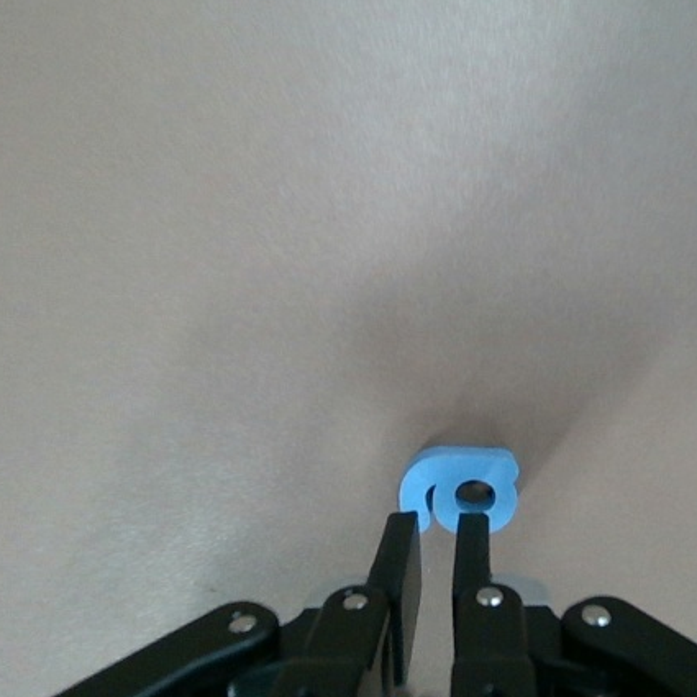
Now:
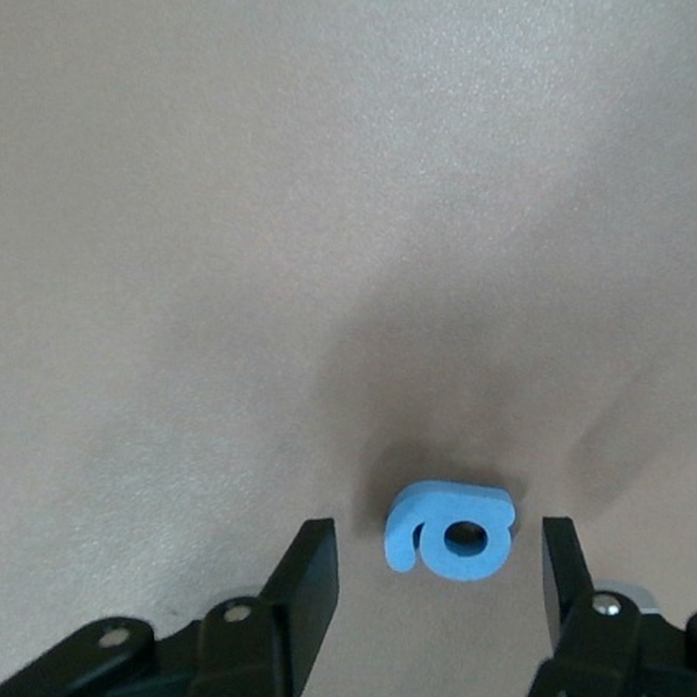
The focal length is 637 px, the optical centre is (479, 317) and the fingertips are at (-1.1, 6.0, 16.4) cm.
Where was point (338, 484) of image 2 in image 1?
[352, 457]
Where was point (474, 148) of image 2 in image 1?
[449, 133]
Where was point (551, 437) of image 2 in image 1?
[547, 396]
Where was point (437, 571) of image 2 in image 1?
[451, 530]
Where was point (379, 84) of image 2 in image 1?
[355, 81]
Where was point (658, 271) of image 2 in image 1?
[631, 232]
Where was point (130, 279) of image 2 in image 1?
[141, 284]
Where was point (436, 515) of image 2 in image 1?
[446, 477]
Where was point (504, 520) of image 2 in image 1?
[509, 477]
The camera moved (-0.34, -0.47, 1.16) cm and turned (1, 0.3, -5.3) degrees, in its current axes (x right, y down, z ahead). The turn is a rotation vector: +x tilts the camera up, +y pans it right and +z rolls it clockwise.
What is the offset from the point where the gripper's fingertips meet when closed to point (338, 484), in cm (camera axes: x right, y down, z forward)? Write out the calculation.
Same point in image 1: (352, 457)
Lens distortion: small
Without the rotation = (352, 457) rotated by (-1, -0.3, 5.3) degrees = (335, 456)
Shift in y = 456 - 484 = -28 px
Pixels from centre = 456 - 317 = 139 px
Depth = (focal length * move down - pixels from centre * move ahead) / shift = (637 * (-0.47) - 139 * 1.16) / (-28) = (-299.39 - 161.24) / (-28) = -460.63 / (-28) = 16.5 cm
Right of the camera = (x - centre x) * depth / focal length = (338 - 479) * 16.5 / 637 = -3.7 cm
Down from the camera = (y - centre y) * depth / focal length = (484 - 317) * 16.5 / 637 = 4.3 cm
Offset = (right, down, depth) - fingertips = (-3.7, 4.3, 16.5) - (-1.1, 6.0, 16.4) = (-2.6, -1.7, 0.1) cm
Between the fingers? maybe
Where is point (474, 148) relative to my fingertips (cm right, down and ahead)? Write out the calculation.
Same point in image 1: (449, 133)
Lens distortion: small
Without the rotation = (449, 133) rotated by (-1, -0.3, 5.3) degrees = (462, 143)
Shift in x = 462 - 474 = -12 px
Pixels from centre = 462 - 479 = -17 px
Depth = (focal length * move right - pixels from centre * move ahead) / shift = (637 * (-0.34) - (-17) * 1.16) / (-12) = (-216.58 - (-19.72)) / (-12) = -196.86 / (-12) = 16.4 cm
Right of the camera = (x - centre x) * depth / focal length = (474 - 479) * 16.4 / 637 = -0.1 cm
Down from the camera = (y - centre y) * depth / focal length = (148 - 317) * 16.4 / 637 = -4.4 cm
Offset = (right, down, depth) - fingertips = (-0.1, -4.4, 16.4) - (-1.1, 6.0, 16.4) = (1.0, -10.4, 0.0) cm
Between the fingers? no
